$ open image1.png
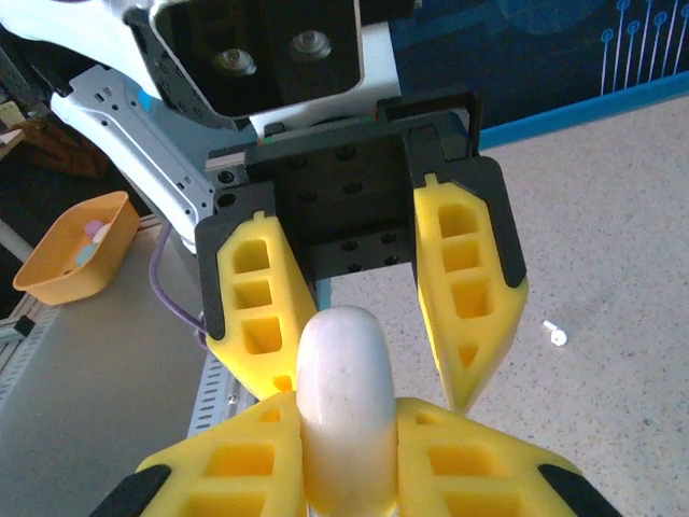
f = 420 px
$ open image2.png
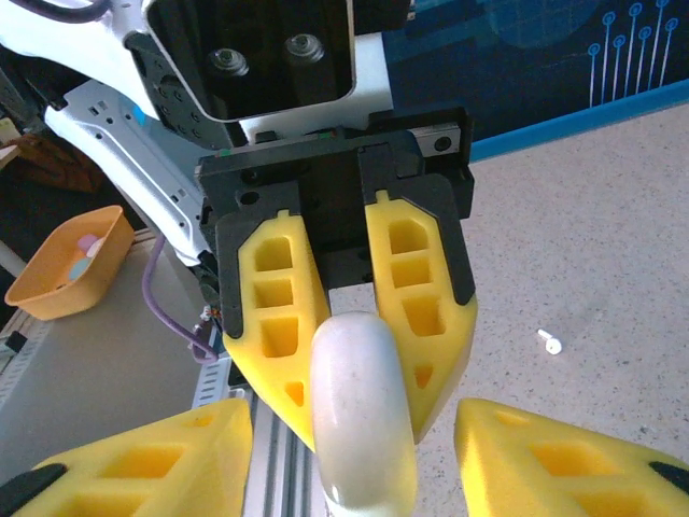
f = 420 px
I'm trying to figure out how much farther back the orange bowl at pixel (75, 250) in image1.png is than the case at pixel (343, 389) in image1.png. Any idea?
Approximately 0.759 m.
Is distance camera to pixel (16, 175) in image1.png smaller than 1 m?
No
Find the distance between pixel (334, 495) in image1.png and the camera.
The depth is 0.075 m.
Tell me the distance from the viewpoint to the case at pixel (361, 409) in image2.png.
I'd say 0.081 m.
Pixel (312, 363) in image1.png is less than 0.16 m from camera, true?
Yes
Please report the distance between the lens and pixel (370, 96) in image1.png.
The camera is 0.155 m from pixel (370, 96) in image1.png.
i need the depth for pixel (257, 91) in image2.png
The camera is 0.105 m from pixel (257, 91) in image2.png.
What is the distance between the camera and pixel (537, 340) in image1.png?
0.428 m, roughly.
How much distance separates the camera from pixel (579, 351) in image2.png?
Depth: 0.411 m.
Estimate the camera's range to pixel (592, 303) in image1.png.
Somewhere near 0.438 m.
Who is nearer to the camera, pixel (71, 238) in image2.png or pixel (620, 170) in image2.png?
Pixel (620, 170) in image2.png, it seems.
